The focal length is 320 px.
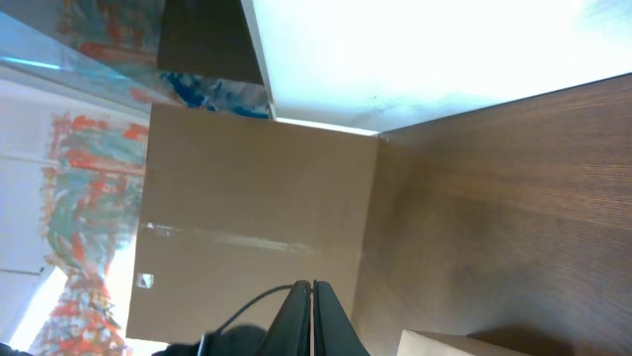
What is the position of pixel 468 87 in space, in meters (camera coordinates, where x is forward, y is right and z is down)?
(0.427, 0.208, -0.119)

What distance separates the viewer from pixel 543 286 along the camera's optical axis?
1.174ft

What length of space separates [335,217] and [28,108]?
2601 millimetres

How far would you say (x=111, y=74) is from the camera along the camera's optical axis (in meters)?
2.36

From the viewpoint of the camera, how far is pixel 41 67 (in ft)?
6.92

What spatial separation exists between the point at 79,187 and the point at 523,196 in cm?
289.3

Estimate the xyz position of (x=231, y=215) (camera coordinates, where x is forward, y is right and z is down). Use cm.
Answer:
(106.4, -27.1, 12.7)

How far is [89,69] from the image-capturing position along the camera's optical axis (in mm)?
2201

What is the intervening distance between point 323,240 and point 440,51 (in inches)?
33.12

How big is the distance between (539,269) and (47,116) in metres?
3.06

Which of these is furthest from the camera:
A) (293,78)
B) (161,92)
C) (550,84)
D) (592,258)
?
(161,92)

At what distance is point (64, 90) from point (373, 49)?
106.27 inches

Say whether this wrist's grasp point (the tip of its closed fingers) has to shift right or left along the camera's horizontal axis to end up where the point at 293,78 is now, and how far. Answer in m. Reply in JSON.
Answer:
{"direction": "left", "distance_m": 0.033}

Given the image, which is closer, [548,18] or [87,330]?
[548,18]

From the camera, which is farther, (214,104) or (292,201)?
(214,104)

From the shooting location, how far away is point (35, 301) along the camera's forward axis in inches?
95.14

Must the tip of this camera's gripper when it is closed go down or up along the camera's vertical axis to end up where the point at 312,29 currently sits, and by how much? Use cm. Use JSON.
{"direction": "up", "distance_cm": 18.9}

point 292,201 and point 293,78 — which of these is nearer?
point 293,78

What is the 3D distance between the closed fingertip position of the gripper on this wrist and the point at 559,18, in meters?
0.27

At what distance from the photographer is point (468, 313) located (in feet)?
1.58

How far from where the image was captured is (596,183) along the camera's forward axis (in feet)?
1.03

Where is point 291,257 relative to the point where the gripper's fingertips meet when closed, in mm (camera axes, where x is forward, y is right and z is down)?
(993, -72, 239)

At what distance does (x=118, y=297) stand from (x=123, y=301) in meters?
0.06

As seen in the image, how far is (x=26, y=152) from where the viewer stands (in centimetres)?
237.7

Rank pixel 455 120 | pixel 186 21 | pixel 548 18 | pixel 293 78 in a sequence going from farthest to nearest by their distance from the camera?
pixel 186 21, pixel 455 120, pixel 293 78, pixel 548 18

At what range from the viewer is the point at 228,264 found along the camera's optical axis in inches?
42.35

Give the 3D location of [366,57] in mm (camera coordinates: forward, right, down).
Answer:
(391, 66, -145)
